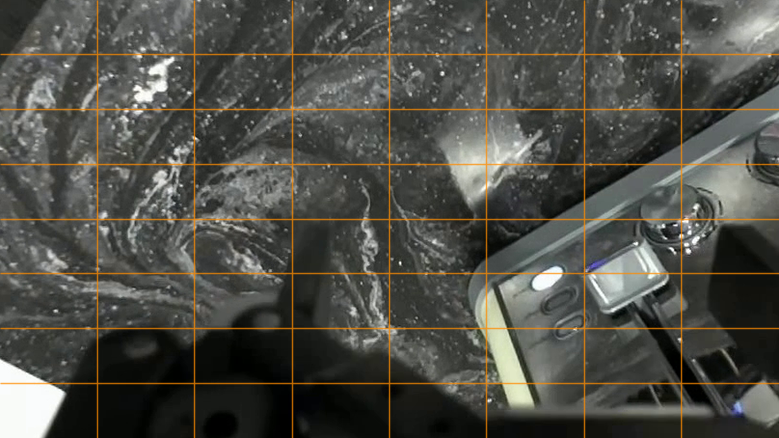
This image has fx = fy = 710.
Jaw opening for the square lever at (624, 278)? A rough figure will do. roughly 3 centimetres
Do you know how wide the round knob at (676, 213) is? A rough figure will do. roughly 3 centimetres
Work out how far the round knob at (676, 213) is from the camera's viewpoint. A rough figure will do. roughly 31 centimetres
